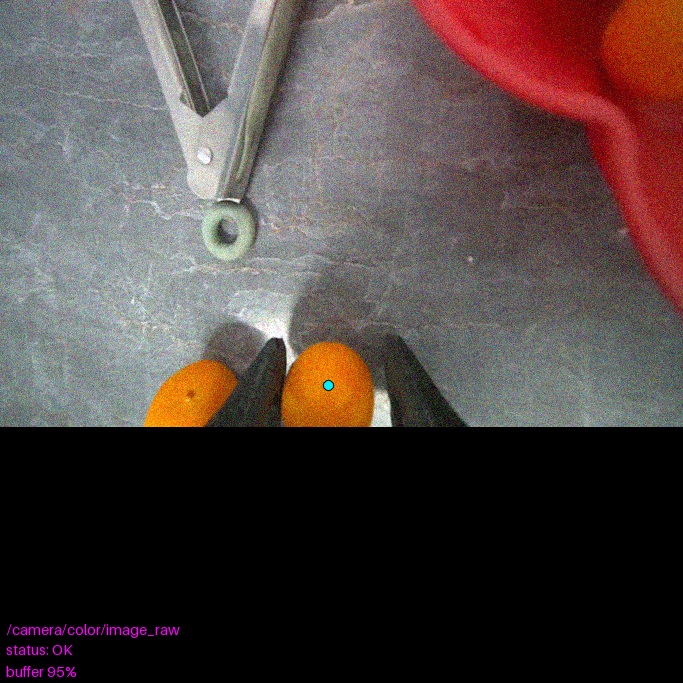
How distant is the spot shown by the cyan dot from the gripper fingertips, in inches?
~0.6 in
